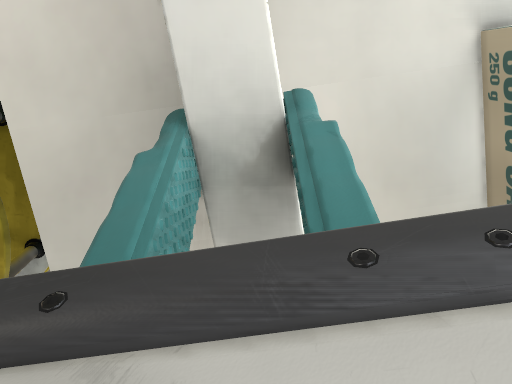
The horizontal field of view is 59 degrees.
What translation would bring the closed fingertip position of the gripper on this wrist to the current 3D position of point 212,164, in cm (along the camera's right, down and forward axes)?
(-1.1, 1.7, -2.1)

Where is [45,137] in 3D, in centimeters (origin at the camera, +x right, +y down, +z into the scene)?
(-14.0, -3.6, 29.9)

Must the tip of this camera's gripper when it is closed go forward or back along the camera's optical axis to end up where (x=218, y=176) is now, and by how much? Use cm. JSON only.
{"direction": "back", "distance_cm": 2.0}

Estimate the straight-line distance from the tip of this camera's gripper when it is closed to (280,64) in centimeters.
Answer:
12.2

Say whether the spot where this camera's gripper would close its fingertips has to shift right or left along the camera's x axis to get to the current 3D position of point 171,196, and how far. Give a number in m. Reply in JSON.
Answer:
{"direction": "left", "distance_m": 0.019}

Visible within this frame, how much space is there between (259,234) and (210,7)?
0.082 meters

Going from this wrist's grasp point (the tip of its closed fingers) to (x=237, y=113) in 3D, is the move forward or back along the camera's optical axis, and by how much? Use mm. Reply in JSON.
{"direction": "back", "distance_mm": 27}

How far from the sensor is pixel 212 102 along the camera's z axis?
0.156 metres

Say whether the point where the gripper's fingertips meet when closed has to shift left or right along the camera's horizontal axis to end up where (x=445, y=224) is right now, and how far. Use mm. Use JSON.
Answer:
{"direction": "right", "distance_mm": 36}

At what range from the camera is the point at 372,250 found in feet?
0.230

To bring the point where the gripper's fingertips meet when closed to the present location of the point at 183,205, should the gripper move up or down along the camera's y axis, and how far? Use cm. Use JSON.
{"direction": "down", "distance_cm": 3.1}

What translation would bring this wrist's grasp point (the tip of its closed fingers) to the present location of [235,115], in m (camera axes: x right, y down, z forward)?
(-0.002, 0.000, -0.026)

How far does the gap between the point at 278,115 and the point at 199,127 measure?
0.093 feet

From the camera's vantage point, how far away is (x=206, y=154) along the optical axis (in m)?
0.162

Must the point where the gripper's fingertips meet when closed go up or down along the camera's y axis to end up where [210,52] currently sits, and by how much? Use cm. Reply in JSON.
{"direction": "up", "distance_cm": 2.0}

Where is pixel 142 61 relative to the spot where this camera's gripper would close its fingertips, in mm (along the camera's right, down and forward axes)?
(-68, -57, 103)

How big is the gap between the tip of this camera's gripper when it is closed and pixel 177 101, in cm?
12.4

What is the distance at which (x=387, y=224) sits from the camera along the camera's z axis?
75 millimetres

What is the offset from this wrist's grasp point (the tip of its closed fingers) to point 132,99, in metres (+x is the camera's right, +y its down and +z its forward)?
(-0.076, -0.034, 0.110)
